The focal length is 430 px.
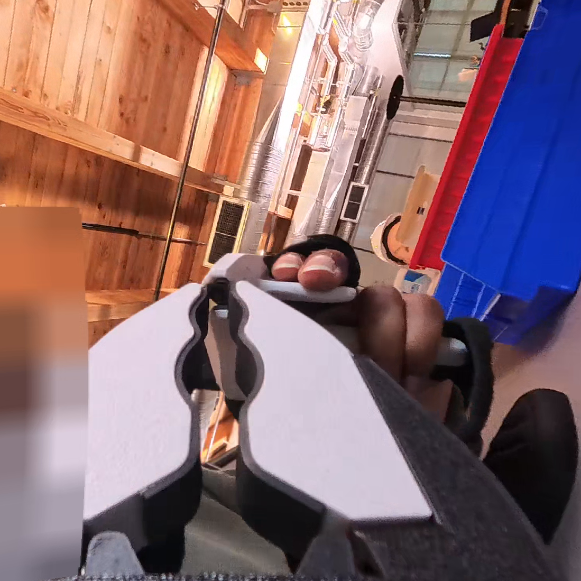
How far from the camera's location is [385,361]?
211mm

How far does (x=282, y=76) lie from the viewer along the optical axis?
13.131 feet

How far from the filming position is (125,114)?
3281 mm

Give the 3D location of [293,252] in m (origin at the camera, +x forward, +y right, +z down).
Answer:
(0.201, -0.001, -0.016)

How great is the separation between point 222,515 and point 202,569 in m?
0.076

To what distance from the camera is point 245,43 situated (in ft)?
12.933

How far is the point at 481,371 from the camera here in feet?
0.731

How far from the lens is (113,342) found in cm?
9.3

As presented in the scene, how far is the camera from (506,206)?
16.08 inches

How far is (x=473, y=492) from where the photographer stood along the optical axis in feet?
0.233

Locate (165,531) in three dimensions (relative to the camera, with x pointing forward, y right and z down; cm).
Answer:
(6.9, -2.2, 4.2)

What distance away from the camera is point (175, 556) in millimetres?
298

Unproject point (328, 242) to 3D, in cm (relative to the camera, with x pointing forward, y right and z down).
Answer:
(21.7, 1.6, -2.2)

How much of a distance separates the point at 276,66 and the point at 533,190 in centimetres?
412.7
